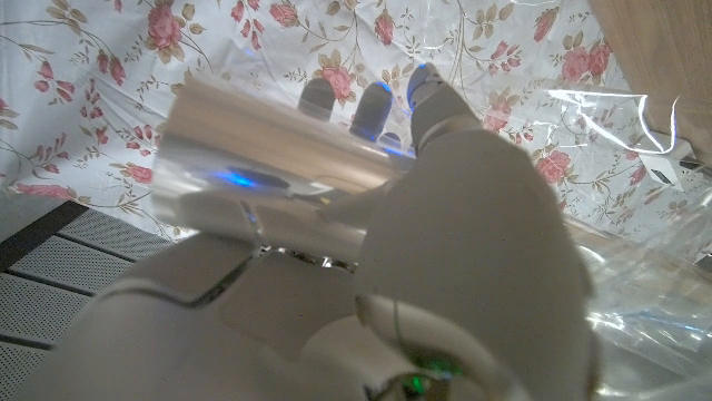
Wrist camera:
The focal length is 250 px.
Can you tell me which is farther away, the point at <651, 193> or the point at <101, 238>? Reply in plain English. My answer is the point at <101, 238>.
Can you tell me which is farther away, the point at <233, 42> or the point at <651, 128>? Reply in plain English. My answer is the point at <651, 128>.
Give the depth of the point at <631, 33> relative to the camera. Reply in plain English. Close to 413mm.
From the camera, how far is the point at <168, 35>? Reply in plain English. That's 401mm.
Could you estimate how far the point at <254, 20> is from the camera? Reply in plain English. 406mm or so.
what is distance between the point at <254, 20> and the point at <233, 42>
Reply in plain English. Looks like 49mm.
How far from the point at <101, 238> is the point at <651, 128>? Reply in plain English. 1937mm
